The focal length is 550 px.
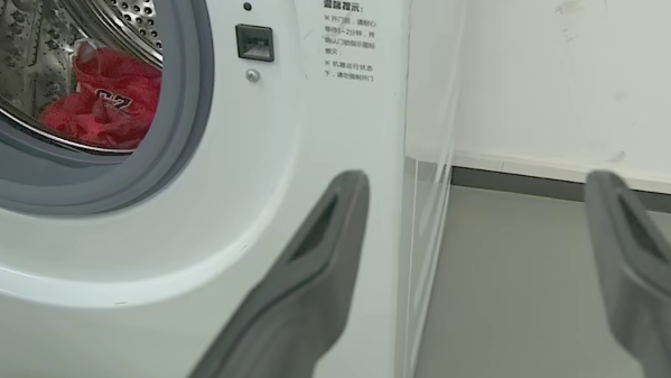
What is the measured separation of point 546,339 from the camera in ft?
2.426

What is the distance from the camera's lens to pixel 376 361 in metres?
0.473

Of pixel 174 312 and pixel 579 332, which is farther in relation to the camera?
pixel 579 332

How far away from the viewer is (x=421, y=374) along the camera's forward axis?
28.11 inches

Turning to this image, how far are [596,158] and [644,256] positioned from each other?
0.940 m

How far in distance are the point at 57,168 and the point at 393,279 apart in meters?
0.309

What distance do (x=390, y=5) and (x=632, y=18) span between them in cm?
66.8

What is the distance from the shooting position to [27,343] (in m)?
0.585

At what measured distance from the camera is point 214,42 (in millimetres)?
371

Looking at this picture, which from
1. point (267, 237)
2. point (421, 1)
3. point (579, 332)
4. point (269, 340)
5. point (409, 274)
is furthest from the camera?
point (579, 332)

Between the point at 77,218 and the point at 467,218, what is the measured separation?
63.8 cm

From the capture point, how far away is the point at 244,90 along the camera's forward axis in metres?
0.382

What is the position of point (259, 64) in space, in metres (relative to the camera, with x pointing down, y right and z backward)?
(-0.080, -0.047, -0.368)

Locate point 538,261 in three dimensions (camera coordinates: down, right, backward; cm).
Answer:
(12.0, 32.4, -86.4)

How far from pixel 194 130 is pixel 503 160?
0.696 m

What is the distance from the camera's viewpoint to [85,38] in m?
0.837

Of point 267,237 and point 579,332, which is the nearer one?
point 267,237

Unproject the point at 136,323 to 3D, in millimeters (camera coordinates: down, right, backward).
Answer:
(111, -162, -520)

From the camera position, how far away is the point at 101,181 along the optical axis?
466 mm

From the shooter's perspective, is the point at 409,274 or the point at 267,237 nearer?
the point at 267,237

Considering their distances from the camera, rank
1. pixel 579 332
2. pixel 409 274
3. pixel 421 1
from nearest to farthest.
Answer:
pixel 421 1
pixel 409 274
pixel 579 332

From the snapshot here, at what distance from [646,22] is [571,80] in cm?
14.9

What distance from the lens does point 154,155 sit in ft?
1.417
